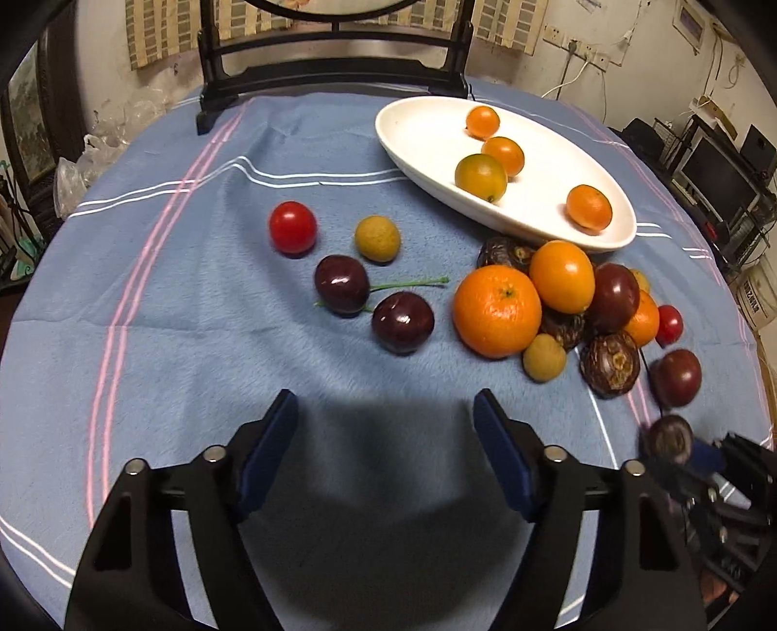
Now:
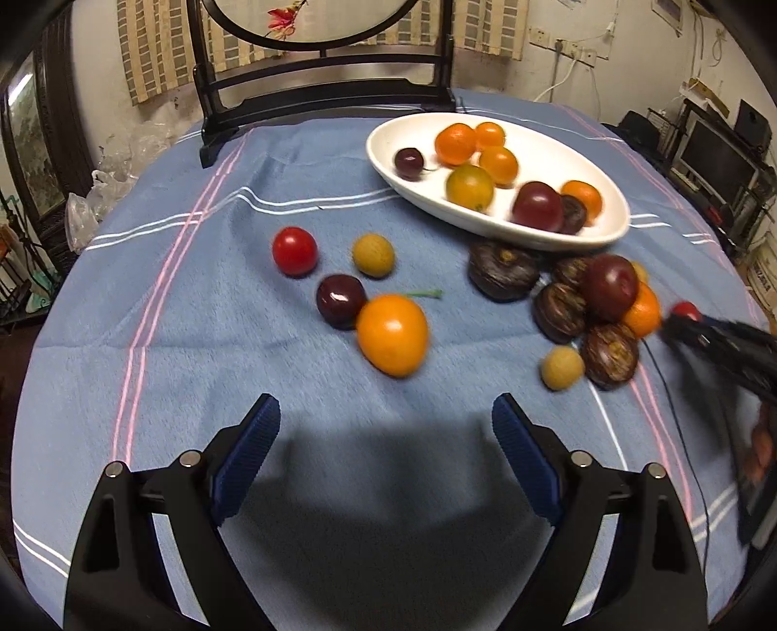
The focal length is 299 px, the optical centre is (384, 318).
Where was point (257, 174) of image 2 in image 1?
[256, 144]
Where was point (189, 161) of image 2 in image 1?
[184, 127]
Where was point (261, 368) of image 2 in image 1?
[250, 355]
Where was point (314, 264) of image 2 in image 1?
[313, 243]
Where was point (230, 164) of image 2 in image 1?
[227, 132]
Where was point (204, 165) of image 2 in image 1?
[200, 132]
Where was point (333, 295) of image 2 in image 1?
[332, 277]
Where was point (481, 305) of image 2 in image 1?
hidden
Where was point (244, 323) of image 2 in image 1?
[234, 304]
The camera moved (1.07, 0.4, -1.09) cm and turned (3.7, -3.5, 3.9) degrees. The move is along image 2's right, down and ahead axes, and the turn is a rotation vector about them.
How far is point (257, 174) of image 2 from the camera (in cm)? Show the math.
In image 1: (256, 144)
Lens distortion: too large to triangulate
Depth by eye ~ 24.2 cm
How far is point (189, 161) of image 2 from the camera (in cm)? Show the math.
In image 1: (184, 127)
Lens distortion: too large to triangulate
Depth by eye ~ 31.0 cm
